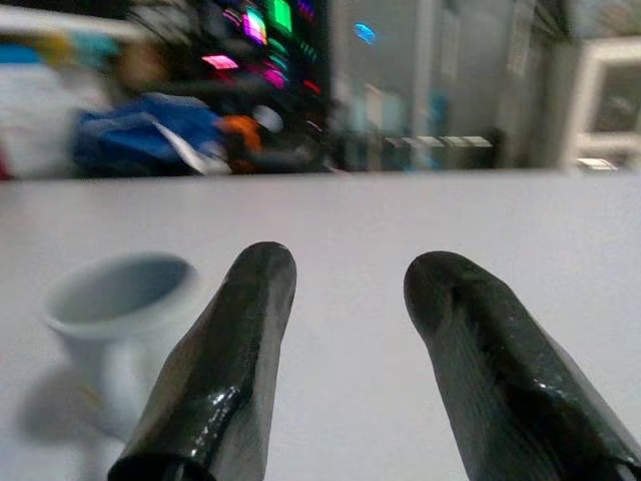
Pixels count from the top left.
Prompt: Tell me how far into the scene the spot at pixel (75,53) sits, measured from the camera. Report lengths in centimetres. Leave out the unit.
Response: 92.7

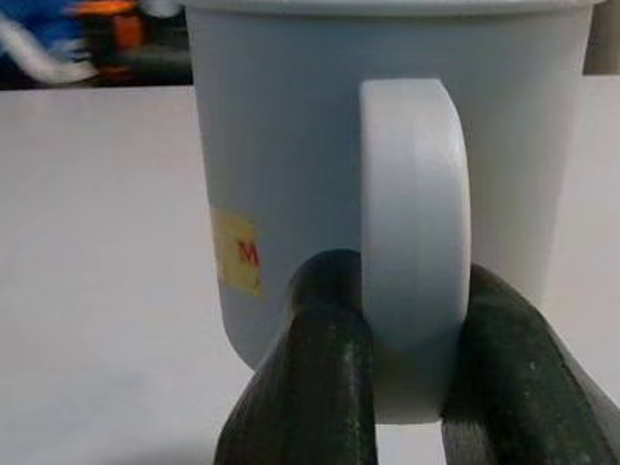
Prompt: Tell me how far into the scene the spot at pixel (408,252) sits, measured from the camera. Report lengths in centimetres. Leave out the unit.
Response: 7.2

